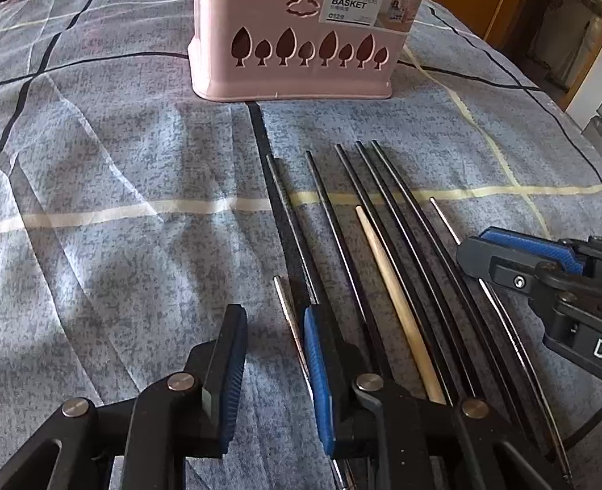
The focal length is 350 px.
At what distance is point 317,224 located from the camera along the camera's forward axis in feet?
0.52

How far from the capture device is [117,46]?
21.9 centimetres

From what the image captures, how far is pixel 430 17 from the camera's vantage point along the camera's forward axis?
412 millimetres

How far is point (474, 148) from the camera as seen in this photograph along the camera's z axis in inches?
8.62

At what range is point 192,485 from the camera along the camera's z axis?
0.296 ft

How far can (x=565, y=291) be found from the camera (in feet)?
0.31

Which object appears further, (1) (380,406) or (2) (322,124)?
(2) (322,124)

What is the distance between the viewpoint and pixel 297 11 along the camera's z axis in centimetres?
16.9

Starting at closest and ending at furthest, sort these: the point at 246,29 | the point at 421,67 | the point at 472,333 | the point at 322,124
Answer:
the point at 472,333, the point at 246,29, the point at 322,124, the point at 421,67

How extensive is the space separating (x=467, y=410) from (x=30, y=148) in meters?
0.23

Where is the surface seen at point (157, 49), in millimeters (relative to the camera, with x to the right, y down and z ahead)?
(-109, -150, 223)

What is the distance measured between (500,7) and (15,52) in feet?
6.28

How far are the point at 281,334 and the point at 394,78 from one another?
229 mm

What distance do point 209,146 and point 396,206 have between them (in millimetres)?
100

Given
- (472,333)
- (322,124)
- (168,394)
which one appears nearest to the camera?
(168,394)

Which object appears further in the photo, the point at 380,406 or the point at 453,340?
the point at 453,340

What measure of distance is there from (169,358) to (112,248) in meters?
0.05

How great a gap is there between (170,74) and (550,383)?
296 millimetres

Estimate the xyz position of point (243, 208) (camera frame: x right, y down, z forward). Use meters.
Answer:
(-0.026, -0.016, 0.155)

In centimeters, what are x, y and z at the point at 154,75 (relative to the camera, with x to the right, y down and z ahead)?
(-10.0, -11.6, 20.4)

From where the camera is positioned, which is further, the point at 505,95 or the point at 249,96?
the point at 505,95

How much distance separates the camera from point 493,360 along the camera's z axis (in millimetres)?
135

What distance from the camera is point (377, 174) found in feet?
0.60
